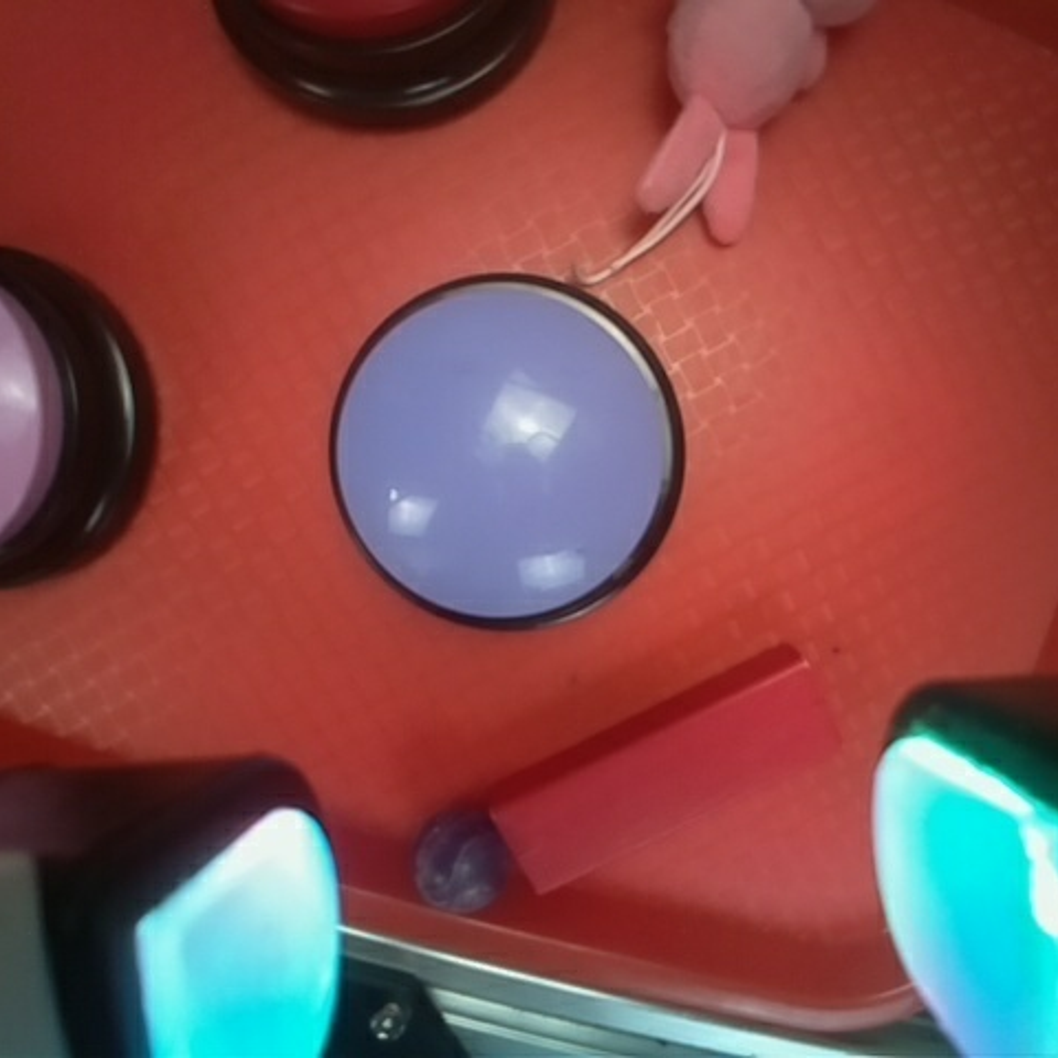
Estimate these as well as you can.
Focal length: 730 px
<question>Would pushing the toy to the right, as seen from the camera, move it toward the purple button at (508, 424)?</question>
<answer>No</answer>
<question>If this photo were rotated 90 degrees clockwise, would the toy end up below or above the purple button at (508, 424)?</question>
<answer>Below</answer>
<question>If the camera were level and pointing due north, would the tray at (948, 369) be toward the west or east?</question>
<answer>East</answer>
